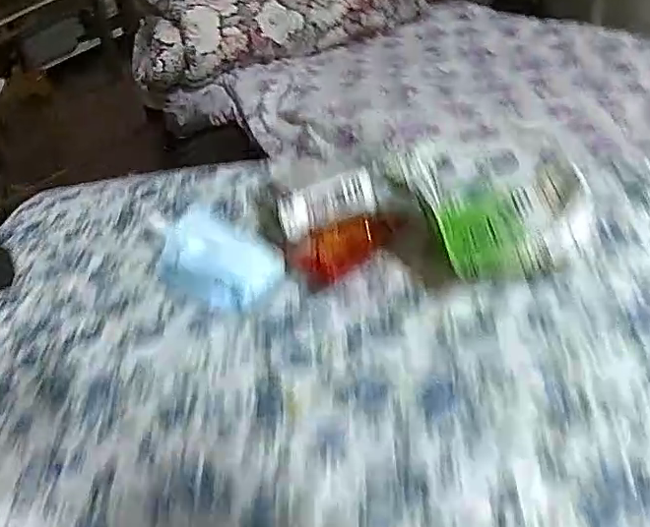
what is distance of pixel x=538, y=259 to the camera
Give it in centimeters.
Depth: 26.3 centimeters.
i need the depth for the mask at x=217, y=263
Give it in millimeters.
Maybe 296 millimeters.
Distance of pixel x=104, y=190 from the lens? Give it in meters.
About 0.457 meters from the camera.
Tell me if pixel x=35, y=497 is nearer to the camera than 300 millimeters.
Yep.
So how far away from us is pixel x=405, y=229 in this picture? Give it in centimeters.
Maybe 33.1 centimeters.
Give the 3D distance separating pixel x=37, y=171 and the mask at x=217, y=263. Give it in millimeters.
My estimate is 1960 millimeters.
